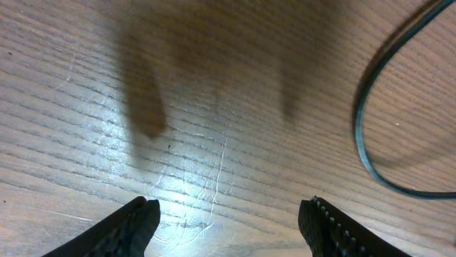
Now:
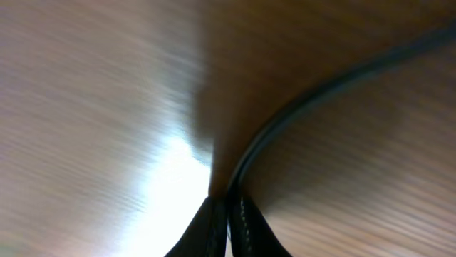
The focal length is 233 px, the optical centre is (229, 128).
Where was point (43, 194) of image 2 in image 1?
[356, 191]
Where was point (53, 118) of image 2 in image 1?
[397, 135]
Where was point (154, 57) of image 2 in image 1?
out of view
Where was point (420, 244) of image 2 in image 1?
out of view
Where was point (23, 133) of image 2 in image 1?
[373, 147]
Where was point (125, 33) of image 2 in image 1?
out of view
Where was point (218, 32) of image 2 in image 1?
out of view
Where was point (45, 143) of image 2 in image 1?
[382, 152]
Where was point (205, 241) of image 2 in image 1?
on the gripper
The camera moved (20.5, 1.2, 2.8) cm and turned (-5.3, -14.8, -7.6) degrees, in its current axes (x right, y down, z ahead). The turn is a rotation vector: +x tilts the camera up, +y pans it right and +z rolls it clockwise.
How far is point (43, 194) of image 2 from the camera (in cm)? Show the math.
Match in image 1: (356, 191)
Lens distortion: small
With the camera's turn undone = (356, 191) rotated by (5.3, 14.8, 7.6) degrees = (433, 202)
Disparity in x = 433 - 43 = 390 px
Pixels from centre = 433 - 229 = 204 px
Depth = (focal length * move right - pixels from centre * move ahead) / disparity = (233 * 20.5 - 204 * 2.8) / 390 = (4776.5 - 571.2) / 390 = 4205.3 / 390 = 10.8 cm
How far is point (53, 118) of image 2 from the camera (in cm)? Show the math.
Match in image 1: (397, 135)
Lens distortion: small
With the camera's turn undone = (397, 135) rotated by (5.3, 14.8, 7.6) degrees = (510, 145)
Disparity in x = 510 - 53 = 457 px
Pixels from centre = 510 - 229 = 281 px
Depth = (focal length * move right - pixels from centre * move ahead) / disparity = (233 * 20.5 - 281 * 2.8) / 457 = (4776.5 - 786.8) / 457 = 3989.7 / 457 = 8.7 cm
